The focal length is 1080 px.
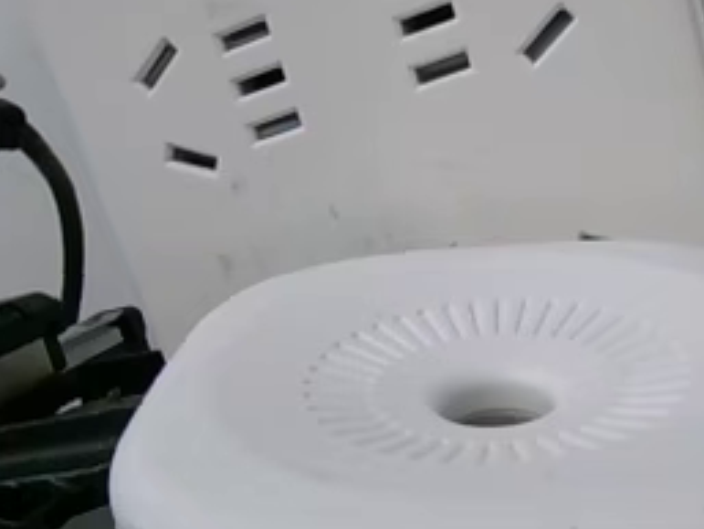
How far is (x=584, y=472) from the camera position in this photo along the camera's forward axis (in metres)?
0.066

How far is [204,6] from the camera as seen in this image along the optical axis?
6.08 inches

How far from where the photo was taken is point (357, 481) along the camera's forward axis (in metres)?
0.067

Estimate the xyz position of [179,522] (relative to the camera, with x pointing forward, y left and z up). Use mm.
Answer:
(66, 11, -16)

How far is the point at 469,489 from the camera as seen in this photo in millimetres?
65

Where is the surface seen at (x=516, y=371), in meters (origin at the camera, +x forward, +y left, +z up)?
(0.085, -0.013, -0.009)

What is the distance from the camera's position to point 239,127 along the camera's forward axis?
6.22 inches

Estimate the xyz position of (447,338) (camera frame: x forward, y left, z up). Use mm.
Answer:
(92, -8, -7)

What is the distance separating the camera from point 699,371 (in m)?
0.079

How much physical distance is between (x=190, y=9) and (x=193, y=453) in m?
0.097

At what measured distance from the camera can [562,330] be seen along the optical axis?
0.297 feet

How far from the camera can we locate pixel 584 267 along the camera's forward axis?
0.332ft

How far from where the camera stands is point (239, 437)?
7.4 cm
